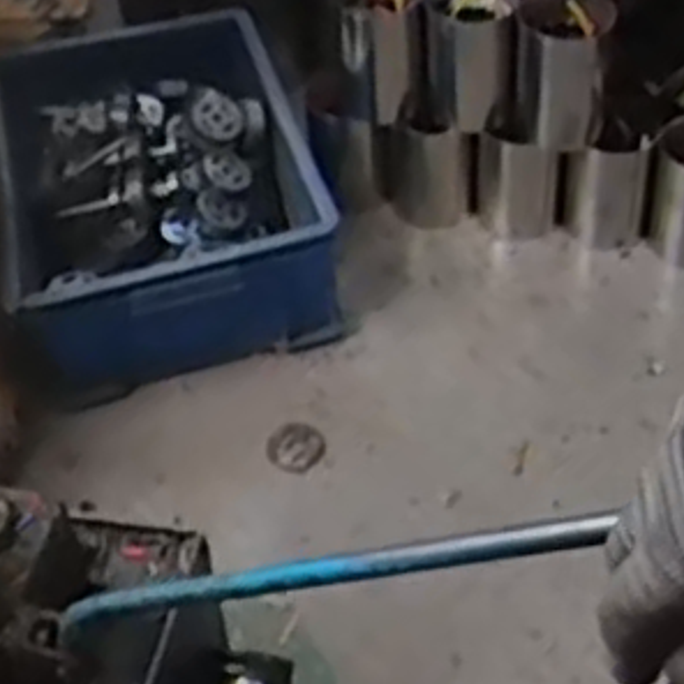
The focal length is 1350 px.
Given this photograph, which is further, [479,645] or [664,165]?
[664,165]

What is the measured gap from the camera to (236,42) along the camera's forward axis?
54.92 inches

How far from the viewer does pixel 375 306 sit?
1297mm

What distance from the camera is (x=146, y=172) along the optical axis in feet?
4.261

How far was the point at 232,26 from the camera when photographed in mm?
1405

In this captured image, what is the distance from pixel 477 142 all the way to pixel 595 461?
33.0cm

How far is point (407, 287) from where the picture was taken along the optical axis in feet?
4.407

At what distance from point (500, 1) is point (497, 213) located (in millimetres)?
224

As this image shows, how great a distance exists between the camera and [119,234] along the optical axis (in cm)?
131.6

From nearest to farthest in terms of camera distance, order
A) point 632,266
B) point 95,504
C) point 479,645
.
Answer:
point 479,645
point 95,504
point 632,266

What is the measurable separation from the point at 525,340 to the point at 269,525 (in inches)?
11.93

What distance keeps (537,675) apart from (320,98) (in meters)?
0.729

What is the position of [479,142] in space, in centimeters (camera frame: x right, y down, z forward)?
(13.3, -19.3, 129.5)

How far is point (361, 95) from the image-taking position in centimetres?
130.5

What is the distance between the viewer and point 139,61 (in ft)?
4.546

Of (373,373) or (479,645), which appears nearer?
(479,645)

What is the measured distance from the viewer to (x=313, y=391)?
1.235 meters

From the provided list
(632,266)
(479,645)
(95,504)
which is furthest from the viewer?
(632,266)

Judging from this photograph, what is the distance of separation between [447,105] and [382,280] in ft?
0.596

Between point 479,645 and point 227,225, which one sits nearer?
point 479,645

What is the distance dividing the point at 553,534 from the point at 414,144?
0.867 metres

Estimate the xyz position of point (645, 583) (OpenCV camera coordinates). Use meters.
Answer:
(0.091, 0.072, 0.411)

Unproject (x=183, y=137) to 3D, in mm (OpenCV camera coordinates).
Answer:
(-156, -201, 1325)
